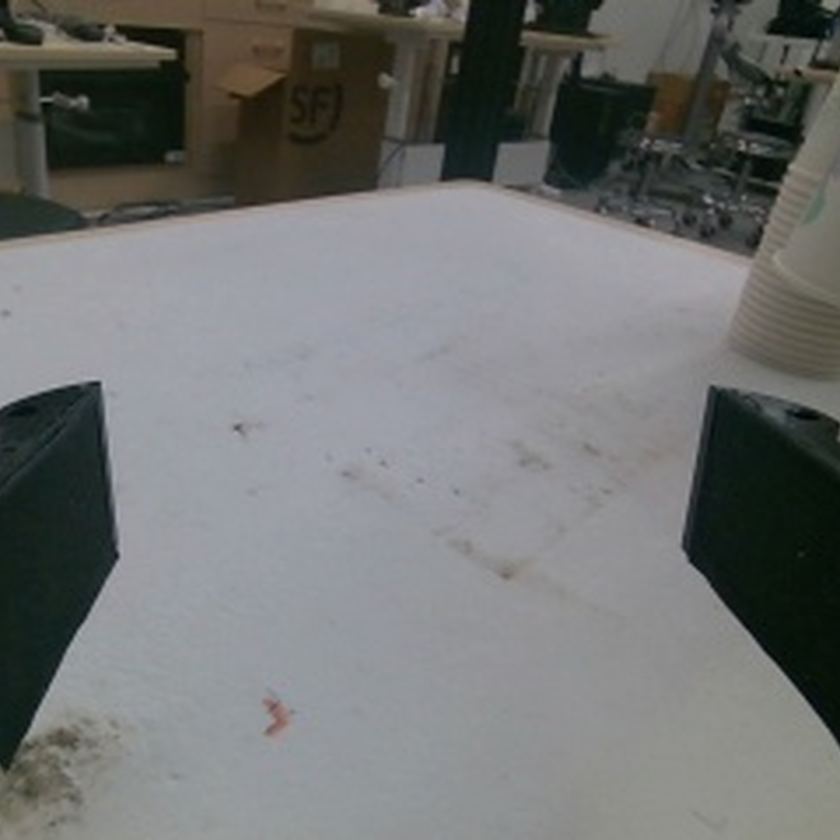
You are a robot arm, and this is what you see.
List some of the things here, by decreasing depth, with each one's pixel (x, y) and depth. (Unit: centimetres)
1. cardboard box: [670, 103], 374.1 cm
2. office chair: [628, 187], 352.6 cm
3. office chair: [740, 152], 340.0 cm
4. cardboard box: [313, 127], 268.4 cm

